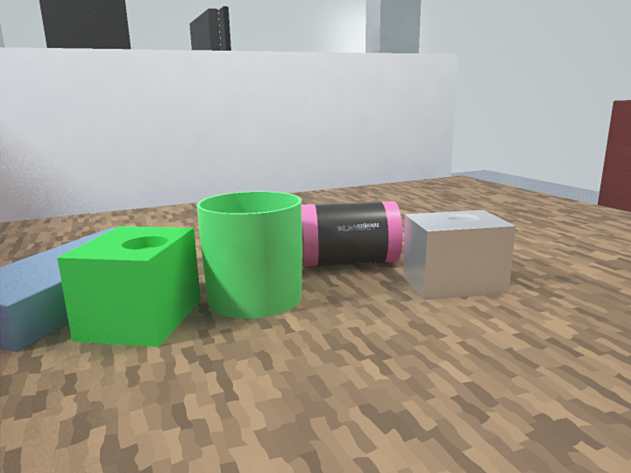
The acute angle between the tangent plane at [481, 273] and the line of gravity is 0°.
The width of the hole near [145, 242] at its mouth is 0.036 m.
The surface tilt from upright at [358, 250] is 15°.
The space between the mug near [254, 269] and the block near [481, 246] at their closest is 0.109 m.
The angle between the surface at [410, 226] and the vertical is 0°.
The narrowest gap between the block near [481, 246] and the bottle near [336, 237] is 0.015 m.
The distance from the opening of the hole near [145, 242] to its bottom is 0.010 m.
